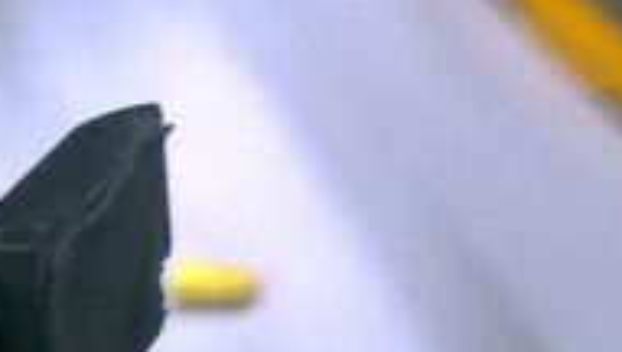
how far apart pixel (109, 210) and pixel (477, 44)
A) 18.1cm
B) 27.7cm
B

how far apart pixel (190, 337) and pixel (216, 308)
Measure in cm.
1.2cm

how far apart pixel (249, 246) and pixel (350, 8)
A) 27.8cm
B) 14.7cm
B

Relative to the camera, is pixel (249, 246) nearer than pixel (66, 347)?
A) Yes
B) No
B

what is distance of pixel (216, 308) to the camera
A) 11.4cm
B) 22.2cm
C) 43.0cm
B

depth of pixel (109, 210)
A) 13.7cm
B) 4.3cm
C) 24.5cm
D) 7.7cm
D

